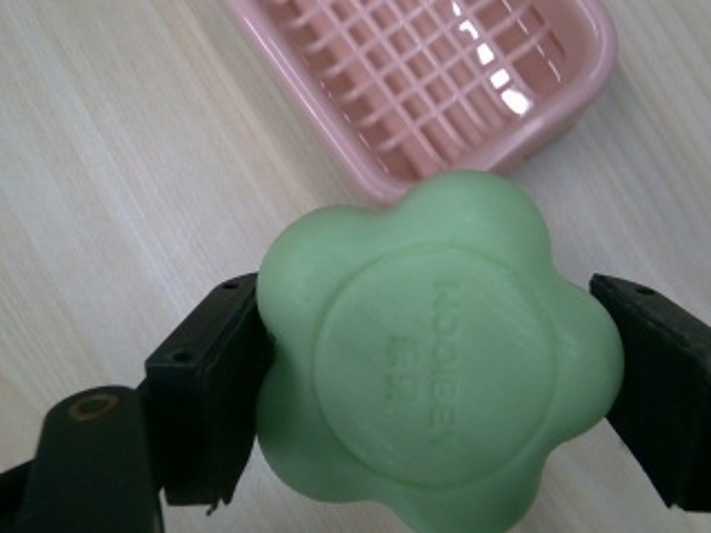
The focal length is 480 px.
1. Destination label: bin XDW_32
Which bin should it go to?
XDW_32
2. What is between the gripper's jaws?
A green flower-shaped object
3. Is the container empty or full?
Empty
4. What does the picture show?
A black gripper holds a green flower-shaped object, with a pink grid-bottomed dish nearby on a pale wood-grain surface.
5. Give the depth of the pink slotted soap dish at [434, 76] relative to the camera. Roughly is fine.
0.15 m
